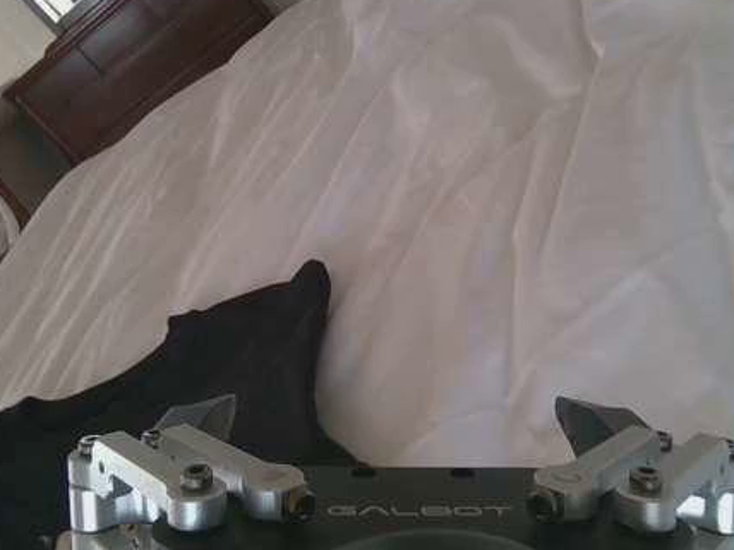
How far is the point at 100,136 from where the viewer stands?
305.2 centimetres

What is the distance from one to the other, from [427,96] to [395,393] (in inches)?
13.87

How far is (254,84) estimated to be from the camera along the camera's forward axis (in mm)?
1114

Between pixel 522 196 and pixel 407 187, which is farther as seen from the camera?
pixel 407 187

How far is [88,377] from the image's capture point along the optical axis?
2.192 feet

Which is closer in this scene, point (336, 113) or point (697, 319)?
point (697, 319)

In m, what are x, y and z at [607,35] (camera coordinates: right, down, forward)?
(0.193, -0.193, 0.530)

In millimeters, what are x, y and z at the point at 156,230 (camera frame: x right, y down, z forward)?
(-273, -58, 870)

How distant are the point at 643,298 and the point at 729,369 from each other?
5.6 cm

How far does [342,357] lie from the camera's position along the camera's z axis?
1.522 ft

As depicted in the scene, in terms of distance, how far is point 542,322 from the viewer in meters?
0.363

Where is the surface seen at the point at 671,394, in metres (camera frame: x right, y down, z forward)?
(0.133, 0.052, 0.293)

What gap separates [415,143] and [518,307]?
27.1 cm

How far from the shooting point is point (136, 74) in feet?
9.629

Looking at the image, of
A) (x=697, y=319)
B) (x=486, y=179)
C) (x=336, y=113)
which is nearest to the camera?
(x=697, y=319)

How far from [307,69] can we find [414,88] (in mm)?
368

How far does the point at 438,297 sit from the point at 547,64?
9.84 inches

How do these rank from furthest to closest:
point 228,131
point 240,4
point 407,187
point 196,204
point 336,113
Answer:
1. point 240,4
2. point 228,131
3. point 196,204
4. point 336,113
5. point 407,187

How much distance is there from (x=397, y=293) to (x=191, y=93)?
1137 millimetres

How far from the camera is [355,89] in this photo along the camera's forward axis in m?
0.779

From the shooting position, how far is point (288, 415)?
0.413 meters

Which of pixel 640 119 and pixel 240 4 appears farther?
pixel 240 4

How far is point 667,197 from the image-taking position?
36.0 cm
